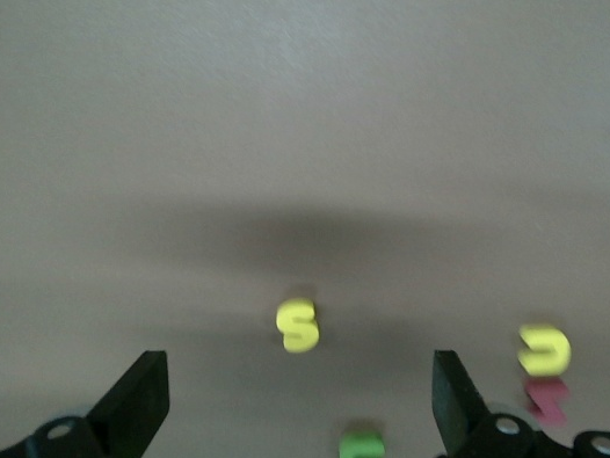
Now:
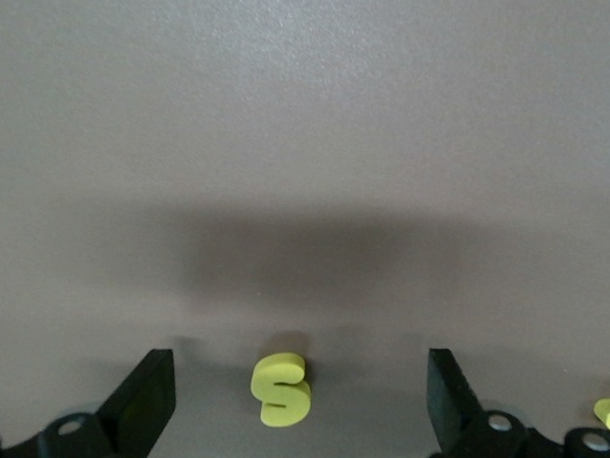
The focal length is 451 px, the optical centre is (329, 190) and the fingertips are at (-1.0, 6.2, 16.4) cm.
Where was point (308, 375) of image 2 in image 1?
[317, 313]
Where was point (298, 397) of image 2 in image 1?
[310, 330]
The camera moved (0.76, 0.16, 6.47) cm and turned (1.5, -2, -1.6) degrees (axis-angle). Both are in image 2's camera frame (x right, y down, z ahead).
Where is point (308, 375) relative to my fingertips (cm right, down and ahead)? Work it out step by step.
Match in image 1: (317, 313)
Lens distortion: small
With the camera's turn undone = (317, 313) rotated by (-1.5, 2, 1.6) degrees = (329, 326)
Disparity in y = 326 - 375 = -49 px
Pixels from centre = 326 - 190 = 136 px
Depth = (focal length * move down - pixels from centre * move ahead) / disparity = (451 * 0.16 - 136 * 6.47) / (-49) = (72.16 - 879.92) / (-49) = -807.76 / (-49) = 16.5 cm
Right of the camera = (x - centre x) * depth / focal length = (308 - 329) * 16.5 / 451 = -0.8 cm
Down from the camera = (y - centre y) * depth / focal length = (375 - 190) * 16.5 / 451 = 6.8 cm
Offset = (right, down, depth) - fingertips = (-0.8, 6.8, 16.5) - (-1.0, 6.2, 16.4) = (0.2, 0.6, 0.1) cm
Between the fingers? yes
